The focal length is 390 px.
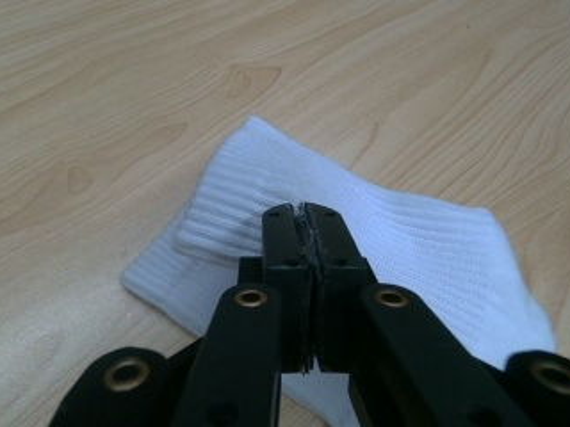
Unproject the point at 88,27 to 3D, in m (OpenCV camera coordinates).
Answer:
(-0.113, -0.107, 0.214)

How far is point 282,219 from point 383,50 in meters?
0.185

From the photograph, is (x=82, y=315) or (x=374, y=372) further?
(x=82, y=315)

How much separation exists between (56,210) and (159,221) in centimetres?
4.5

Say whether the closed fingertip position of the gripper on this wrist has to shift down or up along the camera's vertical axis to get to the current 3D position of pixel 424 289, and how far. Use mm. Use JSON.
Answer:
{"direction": "down", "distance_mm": 22}

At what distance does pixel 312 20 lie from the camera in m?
0.248

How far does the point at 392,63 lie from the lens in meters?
0.241

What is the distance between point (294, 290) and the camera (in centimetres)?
8.0

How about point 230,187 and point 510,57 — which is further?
point 510,57

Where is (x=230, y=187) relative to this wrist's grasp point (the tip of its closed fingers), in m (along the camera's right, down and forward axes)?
(-0.024, -0.018, 0.042)

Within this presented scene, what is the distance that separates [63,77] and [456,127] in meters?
0.217

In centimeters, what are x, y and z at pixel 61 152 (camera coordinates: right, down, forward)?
(-10.6, -2.9, 17.6)

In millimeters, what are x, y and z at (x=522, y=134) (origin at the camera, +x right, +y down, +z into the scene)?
(137, -46, 231)

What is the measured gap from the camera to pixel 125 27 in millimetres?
219

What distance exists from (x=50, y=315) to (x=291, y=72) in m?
0.174

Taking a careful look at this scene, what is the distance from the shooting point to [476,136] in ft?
0.734

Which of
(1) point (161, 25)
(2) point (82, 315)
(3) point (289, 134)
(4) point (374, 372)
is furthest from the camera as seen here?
(1) point (161, 25)

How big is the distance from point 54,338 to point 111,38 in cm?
16.5

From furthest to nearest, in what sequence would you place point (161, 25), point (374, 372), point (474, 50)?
point (474, 50) → point (161, 25) → point (374, 372)

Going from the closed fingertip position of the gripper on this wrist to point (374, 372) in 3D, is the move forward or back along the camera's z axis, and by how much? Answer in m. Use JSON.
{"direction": "back", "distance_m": 0.045}

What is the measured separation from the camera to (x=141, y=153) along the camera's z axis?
0.599 ft

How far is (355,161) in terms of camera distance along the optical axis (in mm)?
202

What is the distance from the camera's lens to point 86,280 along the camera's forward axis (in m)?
0.152

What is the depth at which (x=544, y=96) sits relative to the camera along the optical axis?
0.816 feet

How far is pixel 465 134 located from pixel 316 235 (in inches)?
6.58

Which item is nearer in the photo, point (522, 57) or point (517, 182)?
point (517, 182)

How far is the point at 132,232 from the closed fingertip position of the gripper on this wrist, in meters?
0.085
